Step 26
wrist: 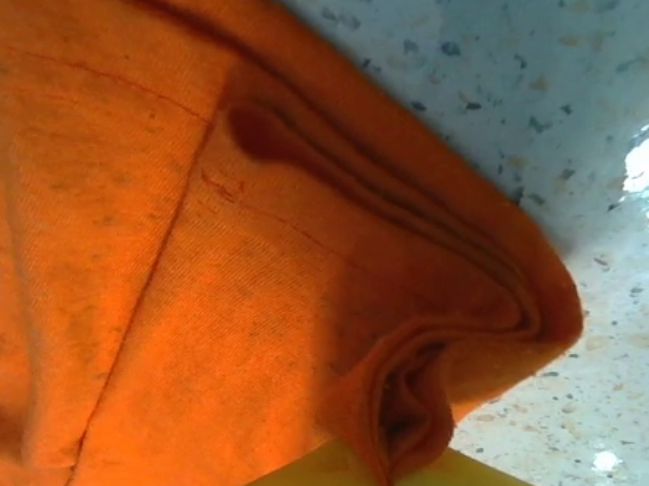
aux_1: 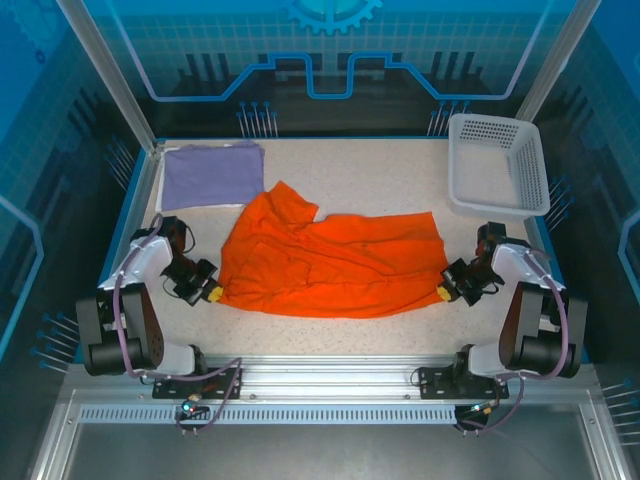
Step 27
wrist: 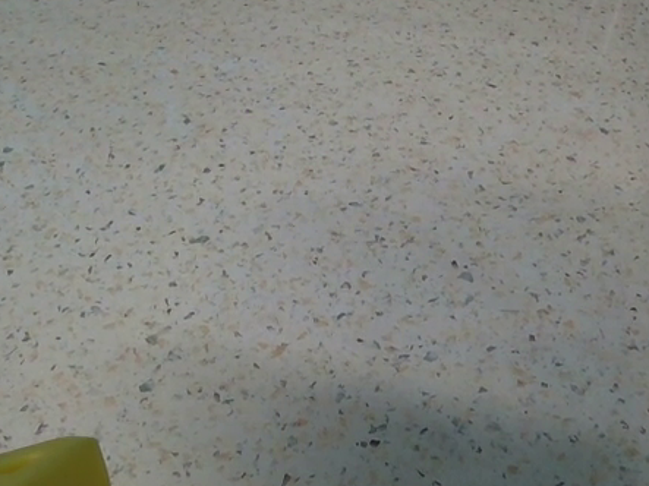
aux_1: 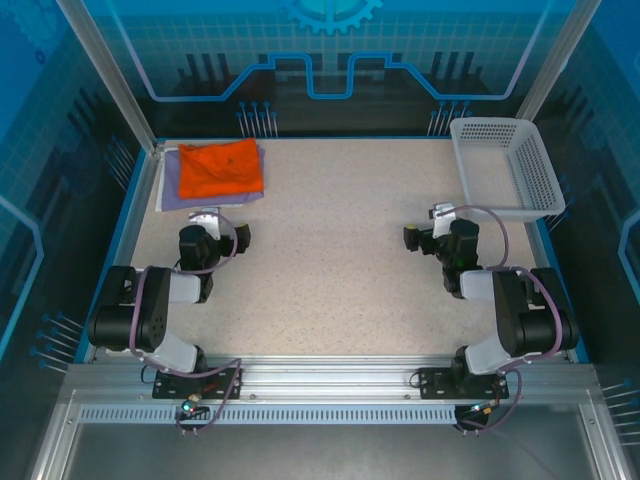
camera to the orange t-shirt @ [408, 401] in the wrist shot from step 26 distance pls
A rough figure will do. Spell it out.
nine centimetres
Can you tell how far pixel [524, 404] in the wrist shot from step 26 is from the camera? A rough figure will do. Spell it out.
eleven centimetres
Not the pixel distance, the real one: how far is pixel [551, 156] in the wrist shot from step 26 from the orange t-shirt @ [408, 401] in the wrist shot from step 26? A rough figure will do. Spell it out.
four centimetres
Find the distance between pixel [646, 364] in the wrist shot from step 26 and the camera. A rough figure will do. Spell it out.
ten centimetres
